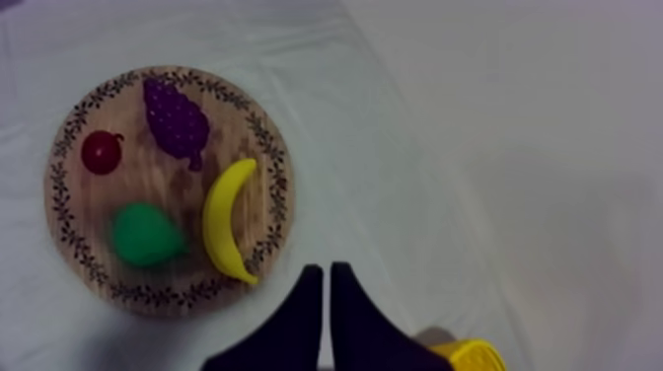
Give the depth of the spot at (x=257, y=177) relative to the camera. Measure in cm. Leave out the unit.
45.9
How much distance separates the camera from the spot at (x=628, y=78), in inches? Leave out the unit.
14.5
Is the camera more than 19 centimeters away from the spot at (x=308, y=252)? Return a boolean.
True
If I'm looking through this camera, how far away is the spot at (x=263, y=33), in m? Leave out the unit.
0.529
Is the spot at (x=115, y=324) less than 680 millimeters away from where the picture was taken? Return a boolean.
True
